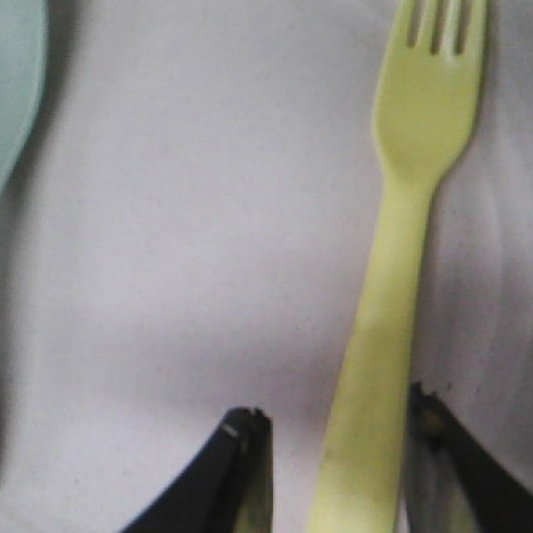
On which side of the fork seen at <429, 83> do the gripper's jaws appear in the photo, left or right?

Left.

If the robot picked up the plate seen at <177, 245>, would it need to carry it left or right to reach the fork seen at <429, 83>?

Right.

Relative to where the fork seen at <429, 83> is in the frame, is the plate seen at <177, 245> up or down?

Down.

